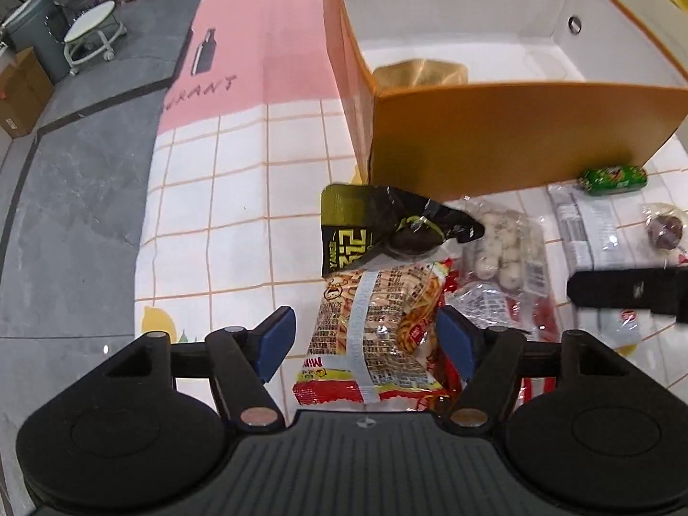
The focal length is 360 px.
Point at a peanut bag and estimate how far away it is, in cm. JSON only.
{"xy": [377, 330], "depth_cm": 16.3}
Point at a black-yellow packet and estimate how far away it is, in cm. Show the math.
Pixel: (358, 224)
Edge pixels: (321, 230), (484, 226)
Apparent size = √((484 − 321)² + (230 − 226)²) = 163 px
Actual size ≈ 9.6 cm
Depth = focal length × actual size / apparent size = 360 × 9.6 / 163 = 21.2 cm
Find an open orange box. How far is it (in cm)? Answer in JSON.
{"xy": [516, 133], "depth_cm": 19.6}
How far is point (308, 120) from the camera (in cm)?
29.3
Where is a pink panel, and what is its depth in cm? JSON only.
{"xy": [264, 48], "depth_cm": 34.4}
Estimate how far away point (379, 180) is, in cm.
21.7
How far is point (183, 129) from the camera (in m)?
0.294
